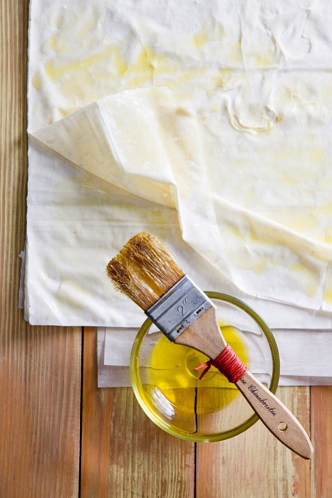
Looking through the camera, the red string wrapped on handle at (226, 365) is about 598 mm away.
In reality, the glass bowl is 147 mm wide.
A grasp on the brush bristle requires a jaw opening of about 59 mm.
The pastry brush has a width of 47 mm.
Going by longest dimension, the larger of the brush wooden handle at (249, 385) and the red string wrapped on handle at (226, 365) is the brush wooden handle.
At full length, the pastry brush measures close to 254 mm.
The z-distance from the camera to the brush wooden handle at (249, 385) is 601 mm.
